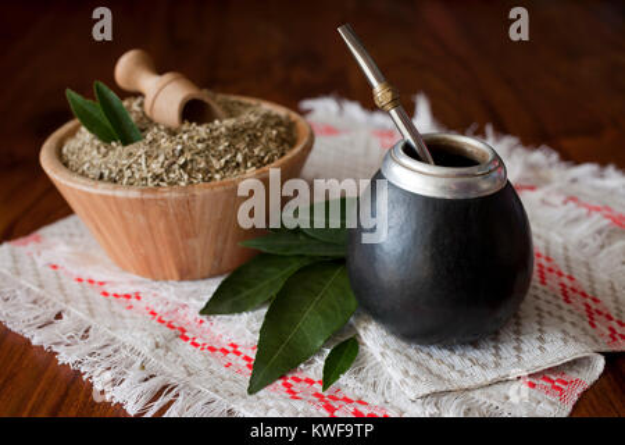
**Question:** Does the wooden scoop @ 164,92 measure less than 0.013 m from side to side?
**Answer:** No

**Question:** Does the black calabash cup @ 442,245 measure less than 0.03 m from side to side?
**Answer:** No

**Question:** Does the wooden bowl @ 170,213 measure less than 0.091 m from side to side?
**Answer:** No

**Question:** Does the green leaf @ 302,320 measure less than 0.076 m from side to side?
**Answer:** Yes

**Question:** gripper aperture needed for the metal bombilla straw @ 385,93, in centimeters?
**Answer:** 1 cm

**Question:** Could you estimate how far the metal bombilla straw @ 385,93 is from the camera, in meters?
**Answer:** 0.47 m

